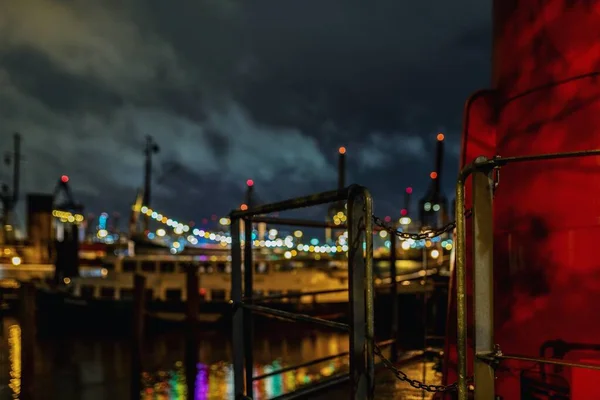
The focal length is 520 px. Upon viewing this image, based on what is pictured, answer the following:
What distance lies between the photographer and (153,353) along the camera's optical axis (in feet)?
50.2

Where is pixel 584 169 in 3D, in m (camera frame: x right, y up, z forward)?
(1.76, 0.19, 3.20)

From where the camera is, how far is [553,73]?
11.3ft

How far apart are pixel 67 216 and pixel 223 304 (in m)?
29.5

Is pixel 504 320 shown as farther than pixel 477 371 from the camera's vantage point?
Yes

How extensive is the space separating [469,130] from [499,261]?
1116mm

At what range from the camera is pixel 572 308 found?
3168 millimetres

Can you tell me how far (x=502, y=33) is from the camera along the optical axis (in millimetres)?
3975

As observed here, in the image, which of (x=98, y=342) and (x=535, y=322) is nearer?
(x=535, y=322)

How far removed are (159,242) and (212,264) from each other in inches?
359

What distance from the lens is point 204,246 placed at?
35375 mm

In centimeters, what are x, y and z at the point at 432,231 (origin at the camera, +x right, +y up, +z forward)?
(80, -19, 312)

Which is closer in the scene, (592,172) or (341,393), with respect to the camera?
(592,172)

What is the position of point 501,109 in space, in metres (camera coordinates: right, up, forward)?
(1.55, 0.70, 3.97)

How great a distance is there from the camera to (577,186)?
10.6 ft

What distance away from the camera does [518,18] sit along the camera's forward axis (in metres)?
3.75

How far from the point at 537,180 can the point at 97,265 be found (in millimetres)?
33834

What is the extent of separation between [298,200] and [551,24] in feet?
6.78

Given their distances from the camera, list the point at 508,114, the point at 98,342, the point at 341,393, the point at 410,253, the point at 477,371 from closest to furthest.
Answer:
1. the point at 477,371
2. the point at 508,114
3. the point at 341,393
4. the point at 98,342
5. the point at 410,253

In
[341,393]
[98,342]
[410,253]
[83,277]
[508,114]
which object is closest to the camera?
[508,114]

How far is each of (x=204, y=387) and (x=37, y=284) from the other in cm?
1688

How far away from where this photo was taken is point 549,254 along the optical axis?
10.9ft

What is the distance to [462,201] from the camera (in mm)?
2408
